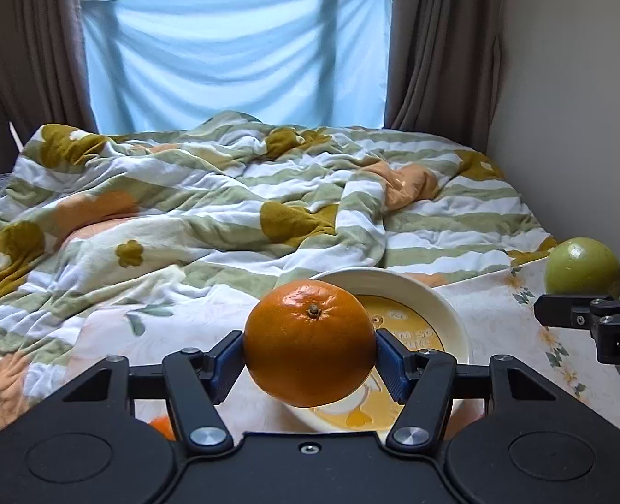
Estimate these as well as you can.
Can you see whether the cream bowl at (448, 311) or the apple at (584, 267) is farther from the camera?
The cream bowl
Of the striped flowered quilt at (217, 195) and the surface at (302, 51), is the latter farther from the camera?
Yes
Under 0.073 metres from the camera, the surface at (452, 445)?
Yes
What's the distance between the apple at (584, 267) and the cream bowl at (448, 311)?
0.188 metres
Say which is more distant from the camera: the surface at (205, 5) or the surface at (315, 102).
The surface at (315, 102)
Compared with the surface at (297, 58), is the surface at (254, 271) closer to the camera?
Yes
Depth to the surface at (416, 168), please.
0.931 metres
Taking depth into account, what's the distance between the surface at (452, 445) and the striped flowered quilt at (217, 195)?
0.819 metres
